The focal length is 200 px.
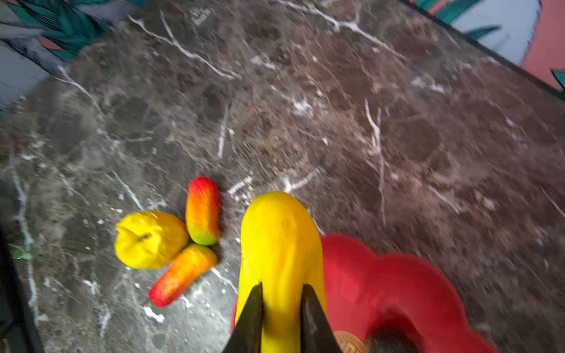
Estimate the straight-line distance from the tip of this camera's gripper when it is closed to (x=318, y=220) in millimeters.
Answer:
169

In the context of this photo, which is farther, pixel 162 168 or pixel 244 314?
pixel 162 168

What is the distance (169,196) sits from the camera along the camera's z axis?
11.37 inches

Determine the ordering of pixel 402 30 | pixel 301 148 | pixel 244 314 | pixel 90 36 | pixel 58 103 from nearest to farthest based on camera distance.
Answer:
pixel 244 314
pixel 301 148
pixel 402 30
pixel 58 103
pixel 90 36

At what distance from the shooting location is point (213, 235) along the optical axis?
246mm

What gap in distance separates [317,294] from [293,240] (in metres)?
0.026

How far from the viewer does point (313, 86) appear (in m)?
0.307

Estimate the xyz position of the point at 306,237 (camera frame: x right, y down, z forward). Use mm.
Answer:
(12, 25, 94)

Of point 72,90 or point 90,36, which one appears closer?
point 72,90

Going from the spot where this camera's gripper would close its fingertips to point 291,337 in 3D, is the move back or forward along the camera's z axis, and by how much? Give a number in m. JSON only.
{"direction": "back", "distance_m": 0.017}

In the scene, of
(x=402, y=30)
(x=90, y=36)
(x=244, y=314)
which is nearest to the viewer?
(x=244, y=314)

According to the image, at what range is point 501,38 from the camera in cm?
27.6

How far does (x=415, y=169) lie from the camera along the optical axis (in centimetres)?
25.9

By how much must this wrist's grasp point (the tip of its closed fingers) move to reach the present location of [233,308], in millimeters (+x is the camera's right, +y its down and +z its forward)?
(-56, 94, 146)

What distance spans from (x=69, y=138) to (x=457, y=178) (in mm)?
590

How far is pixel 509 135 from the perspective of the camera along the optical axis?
257 mm

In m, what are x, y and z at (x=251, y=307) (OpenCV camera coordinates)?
(-0.011, 0.045, 0.075)

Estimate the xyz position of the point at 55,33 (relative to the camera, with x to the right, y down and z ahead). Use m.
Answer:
(-0.442, -0.272, 0.392)

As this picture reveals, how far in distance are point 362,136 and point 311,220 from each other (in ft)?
0.708

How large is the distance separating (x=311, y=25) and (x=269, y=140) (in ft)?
0.691

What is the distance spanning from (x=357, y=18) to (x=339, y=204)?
0.298 meters

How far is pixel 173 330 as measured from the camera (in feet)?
0.797

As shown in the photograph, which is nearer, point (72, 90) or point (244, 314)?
point (244, 314)

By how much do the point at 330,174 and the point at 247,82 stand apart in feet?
0.633

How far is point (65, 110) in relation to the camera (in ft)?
1.159

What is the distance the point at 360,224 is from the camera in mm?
249

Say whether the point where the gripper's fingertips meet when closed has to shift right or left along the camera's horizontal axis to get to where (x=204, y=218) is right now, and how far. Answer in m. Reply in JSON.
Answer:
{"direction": "left", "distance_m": 0.092}
